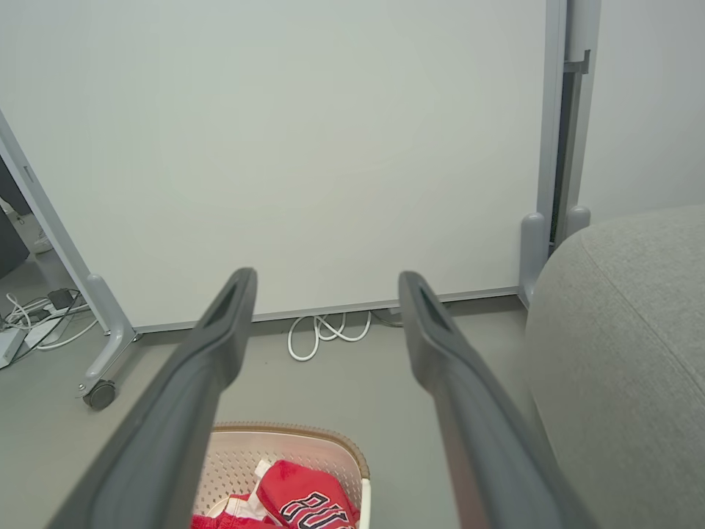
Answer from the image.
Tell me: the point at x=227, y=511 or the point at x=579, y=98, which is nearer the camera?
The point at x=227, y=511.
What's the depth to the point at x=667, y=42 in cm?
53.1 cm.
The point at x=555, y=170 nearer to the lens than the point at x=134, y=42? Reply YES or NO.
NO.
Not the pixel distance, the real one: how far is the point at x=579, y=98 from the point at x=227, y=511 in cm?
80.9 cm.
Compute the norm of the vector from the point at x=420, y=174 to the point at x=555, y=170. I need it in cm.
23.3 cm.
